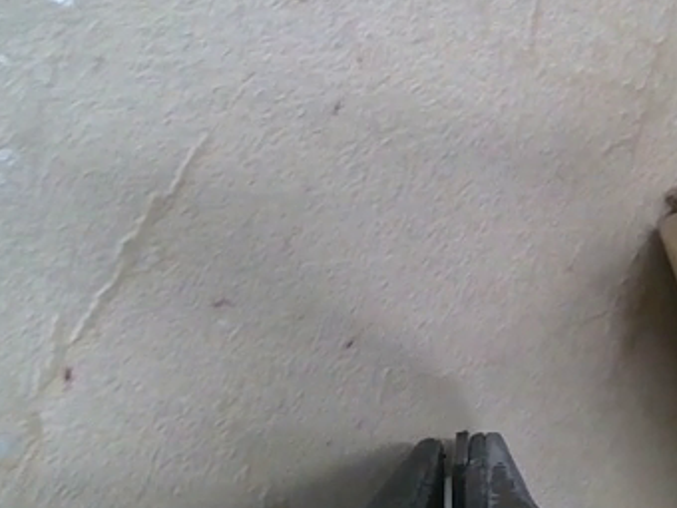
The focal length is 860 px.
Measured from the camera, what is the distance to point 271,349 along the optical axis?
0.14 meters

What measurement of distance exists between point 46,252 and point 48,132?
0.02m

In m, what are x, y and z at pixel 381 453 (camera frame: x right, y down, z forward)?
(0.008, 0.034, 0.147)

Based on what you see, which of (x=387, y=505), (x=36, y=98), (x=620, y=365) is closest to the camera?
(x=387, y=505)

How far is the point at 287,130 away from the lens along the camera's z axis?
0.460ft

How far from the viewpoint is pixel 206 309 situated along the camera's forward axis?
0.455 ft

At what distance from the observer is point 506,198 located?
0.495ft

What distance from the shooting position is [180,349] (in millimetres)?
138

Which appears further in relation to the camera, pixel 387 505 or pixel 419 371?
pixel 419 371

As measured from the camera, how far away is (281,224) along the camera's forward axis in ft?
0.46

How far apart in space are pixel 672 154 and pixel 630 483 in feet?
0.22

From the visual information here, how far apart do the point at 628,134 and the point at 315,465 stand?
0.08 meters

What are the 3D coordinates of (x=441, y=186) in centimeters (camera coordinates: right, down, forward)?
(1.8, -1.2, 14.8)

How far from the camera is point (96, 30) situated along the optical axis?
0.436 feet

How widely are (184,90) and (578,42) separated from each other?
70 mm

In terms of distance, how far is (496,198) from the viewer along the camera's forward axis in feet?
0.49

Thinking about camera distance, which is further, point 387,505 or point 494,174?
point 494,174

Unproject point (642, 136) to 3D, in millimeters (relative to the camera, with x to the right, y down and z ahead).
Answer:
(58, -23, 158)

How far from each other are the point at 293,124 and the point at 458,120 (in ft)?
0.09

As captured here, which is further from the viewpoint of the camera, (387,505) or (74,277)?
(74,277)

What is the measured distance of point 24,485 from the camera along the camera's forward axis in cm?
13.3

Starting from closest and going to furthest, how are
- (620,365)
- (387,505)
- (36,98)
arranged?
1. (387,505)
2. (36,98)
3. (620,365)
